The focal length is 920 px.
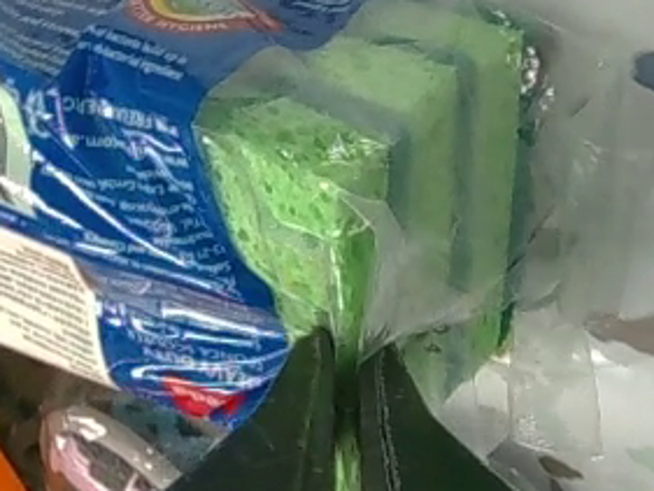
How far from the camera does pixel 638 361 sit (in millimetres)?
176

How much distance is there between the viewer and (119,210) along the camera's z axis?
144 millimetres

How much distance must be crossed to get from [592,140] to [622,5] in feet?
0.082

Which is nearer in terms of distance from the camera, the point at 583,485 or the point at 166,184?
the point at 166,184

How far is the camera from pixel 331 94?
0.417 ft

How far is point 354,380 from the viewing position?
0.130 m

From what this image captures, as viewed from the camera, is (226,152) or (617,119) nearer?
(226,152)

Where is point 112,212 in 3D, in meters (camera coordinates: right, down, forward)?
(-0.033, -0.005, 0.145)

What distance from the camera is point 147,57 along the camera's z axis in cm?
13.6

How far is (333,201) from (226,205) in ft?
0.065

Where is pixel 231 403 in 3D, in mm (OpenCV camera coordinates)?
(-16, 27, 159)

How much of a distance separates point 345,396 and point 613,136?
0.066 metres

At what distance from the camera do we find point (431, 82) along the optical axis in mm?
129

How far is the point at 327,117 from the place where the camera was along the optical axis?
0.405ft

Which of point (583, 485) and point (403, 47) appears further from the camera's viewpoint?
point (583, 485)

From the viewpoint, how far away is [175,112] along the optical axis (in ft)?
0.424

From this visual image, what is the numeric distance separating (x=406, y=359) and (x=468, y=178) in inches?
1.16

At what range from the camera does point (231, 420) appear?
0.161 metres

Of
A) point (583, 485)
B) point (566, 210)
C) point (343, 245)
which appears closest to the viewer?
point (343, 245)

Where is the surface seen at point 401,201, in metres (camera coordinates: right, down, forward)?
(0.010, -0.006, 0.126)

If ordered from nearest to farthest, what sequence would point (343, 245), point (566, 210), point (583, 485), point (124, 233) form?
point (343, 245) → point (124, 233) → point (566, 210) → point (583, 485)

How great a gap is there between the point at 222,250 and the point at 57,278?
0.142 ft

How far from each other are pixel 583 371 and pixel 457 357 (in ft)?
0.141
